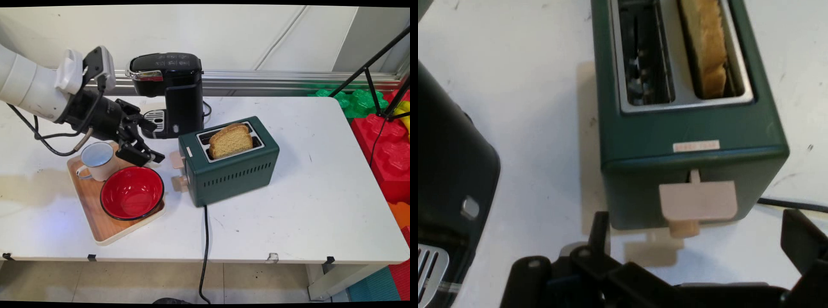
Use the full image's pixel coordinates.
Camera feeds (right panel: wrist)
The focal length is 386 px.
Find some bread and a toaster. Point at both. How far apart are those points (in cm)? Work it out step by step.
Bread: pixel (707, 45), depth ≈ 25.3 cm
Toaster: pixel (687, 142), depth ≈ 26.3 cm
Gap across the image ≈ 6.4 cm
Depth gap = 26.3 − 25.3 = 1.0 cm
Distance = √(gap across the image² + depth gap²) = √(6.4² + 1.0²) = 6.5 cm
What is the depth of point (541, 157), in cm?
45.4
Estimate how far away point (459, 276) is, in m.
0.385
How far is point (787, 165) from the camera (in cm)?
43.5
